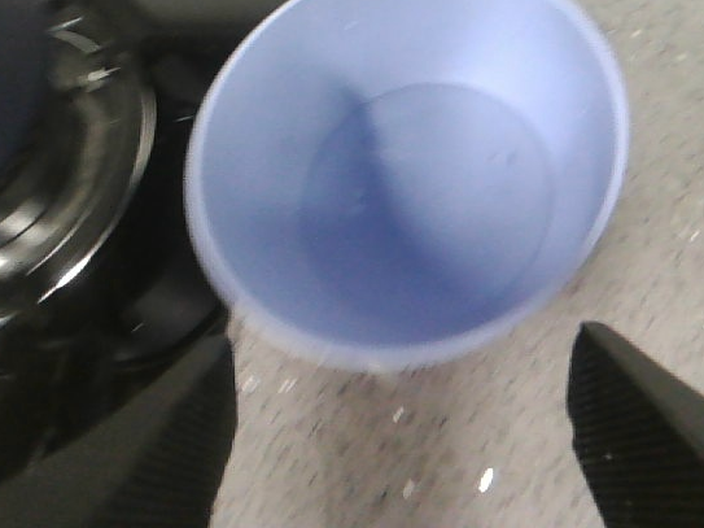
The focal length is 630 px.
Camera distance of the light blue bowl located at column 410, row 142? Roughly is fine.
Maybe 27 cm.
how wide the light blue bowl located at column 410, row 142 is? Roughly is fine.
15 cm, roughly.
